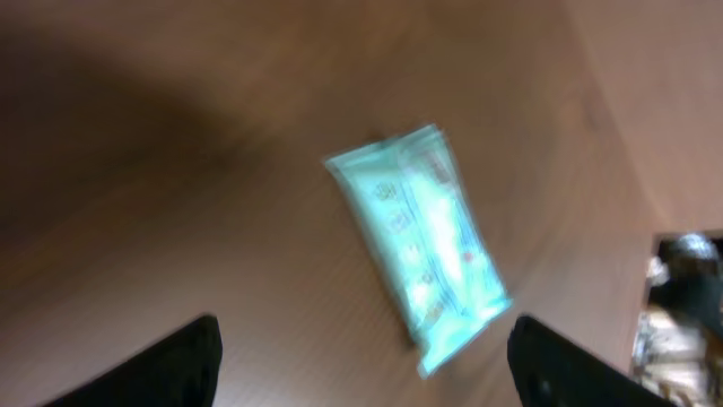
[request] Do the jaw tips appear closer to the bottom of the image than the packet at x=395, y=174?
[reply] Yes.
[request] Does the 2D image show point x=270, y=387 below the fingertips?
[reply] Yes.
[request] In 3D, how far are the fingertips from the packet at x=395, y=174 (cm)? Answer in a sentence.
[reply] From the end effector fingertips to the packet at x=395, y=174 it is 14.8 centimeters.
